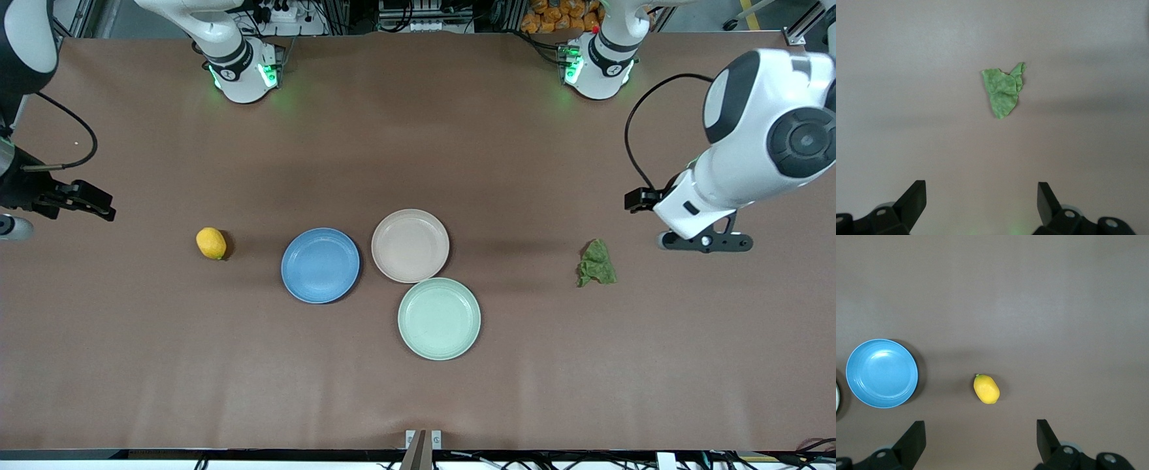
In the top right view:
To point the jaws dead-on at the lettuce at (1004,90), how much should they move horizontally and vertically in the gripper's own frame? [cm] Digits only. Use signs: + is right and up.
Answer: [+3.2, +10.3]
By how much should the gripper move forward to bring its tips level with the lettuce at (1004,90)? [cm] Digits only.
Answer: 27.3
